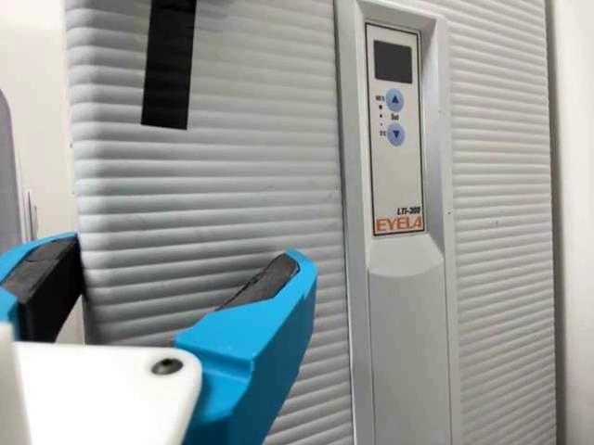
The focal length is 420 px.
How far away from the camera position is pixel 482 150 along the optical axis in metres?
0.246

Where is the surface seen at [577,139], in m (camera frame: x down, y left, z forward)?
(-0.054, -0.183, 0.274)

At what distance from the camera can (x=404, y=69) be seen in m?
0.220

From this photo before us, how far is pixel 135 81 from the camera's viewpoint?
0.520 ft

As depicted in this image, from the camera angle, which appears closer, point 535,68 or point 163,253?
point 163,253

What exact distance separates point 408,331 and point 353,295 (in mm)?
40

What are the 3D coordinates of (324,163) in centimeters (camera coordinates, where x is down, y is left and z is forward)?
(-2.8, -1.3, 19.9)

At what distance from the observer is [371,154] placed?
213 mm

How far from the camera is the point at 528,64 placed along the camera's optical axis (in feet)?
0.866

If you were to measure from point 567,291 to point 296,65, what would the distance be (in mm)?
235

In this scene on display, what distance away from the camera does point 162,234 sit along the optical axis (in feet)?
0.540

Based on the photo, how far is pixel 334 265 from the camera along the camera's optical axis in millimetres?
203

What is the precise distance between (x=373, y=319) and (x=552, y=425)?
175mm

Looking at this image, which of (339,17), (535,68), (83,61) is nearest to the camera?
(83,61)

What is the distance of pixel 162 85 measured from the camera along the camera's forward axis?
0.163 m

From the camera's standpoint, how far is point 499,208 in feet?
0.835

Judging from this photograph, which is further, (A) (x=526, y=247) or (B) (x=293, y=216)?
(A) (x=526, y=247)

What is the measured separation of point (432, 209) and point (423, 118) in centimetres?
5.0

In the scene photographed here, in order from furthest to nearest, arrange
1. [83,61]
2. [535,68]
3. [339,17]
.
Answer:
[535,68], [339,17], [83,61]

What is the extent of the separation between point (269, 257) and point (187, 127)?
0.065 m

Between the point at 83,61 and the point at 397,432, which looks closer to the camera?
the point at 83,61

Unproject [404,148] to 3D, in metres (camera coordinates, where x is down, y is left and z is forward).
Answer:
(-0.039, -0.057, 0.222)
